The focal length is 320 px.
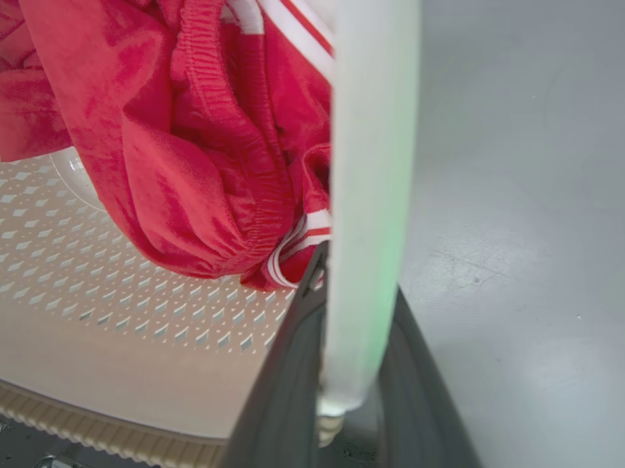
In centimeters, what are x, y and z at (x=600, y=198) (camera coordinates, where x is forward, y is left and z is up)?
(19.4, -19.0, 2.4)

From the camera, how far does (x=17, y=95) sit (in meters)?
0.221

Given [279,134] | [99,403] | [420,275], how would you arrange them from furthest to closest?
[420,275] → [279,134] → [99,403]

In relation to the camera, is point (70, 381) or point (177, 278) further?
point (177, 278)

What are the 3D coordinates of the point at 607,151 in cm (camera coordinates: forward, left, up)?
(18.4, -18.7, 5.2)

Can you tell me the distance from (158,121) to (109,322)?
11.8 cm

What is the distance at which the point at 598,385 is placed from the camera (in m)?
0.244

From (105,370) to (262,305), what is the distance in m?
0.081

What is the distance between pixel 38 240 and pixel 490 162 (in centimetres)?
31.8

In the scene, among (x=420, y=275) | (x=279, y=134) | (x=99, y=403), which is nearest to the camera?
(x=99, y=403)

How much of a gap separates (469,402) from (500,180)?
8.35 inches

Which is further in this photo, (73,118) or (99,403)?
(73,118)

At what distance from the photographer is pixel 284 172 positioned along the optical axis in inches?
7.05

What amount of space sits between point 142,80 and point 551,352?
339mm

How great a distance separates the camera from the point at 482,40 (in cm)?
18.2

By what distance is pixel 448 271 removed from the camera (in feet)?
0.802

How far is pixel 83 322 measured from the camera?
0.636ft

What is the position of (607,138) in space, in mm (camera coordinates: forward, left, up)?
(182, -184, 60)

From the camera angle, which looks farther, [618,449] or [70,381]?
[618,449]

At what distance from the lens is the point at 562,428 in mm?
271

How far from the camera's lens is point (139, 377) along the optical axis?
0.527ft

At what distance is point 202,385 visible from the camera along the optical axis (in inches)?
6.19

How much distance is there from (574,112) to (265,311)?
0.224 metres
